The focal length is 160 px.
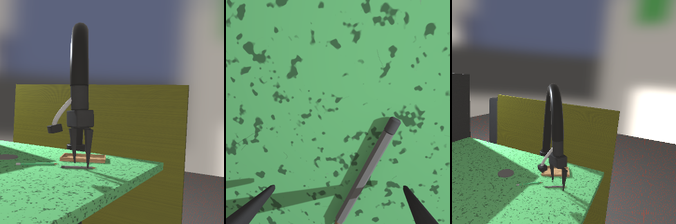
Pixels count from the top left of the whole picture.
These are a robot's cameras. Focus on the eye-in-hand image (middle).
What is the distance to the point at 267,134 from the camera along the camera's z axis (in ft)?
0.44

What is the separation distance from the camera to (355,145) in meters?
0.12

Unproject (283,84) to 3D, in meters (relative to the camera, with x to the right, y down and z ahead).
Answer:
(-0.038, -0.020, 0.121)

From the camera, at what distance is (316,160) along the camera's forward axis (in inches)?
5.14

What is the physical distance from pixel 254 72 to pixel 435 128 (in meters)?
0.14

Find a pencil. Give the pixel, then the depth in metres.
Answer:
(368, 168), 0.115 metres

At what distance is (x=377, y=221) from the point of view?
133 mm

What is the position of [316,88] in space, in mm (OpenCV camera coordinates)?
(-14, -17, 117)

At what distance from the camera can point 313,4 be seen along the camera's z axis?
0.10 meters

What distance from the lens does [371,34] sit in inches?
3.99

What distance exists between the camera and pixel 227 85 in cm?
13.0

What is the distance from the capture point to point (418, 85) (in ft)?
0.34

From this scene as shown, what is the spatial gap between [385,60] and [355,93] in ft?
0.10
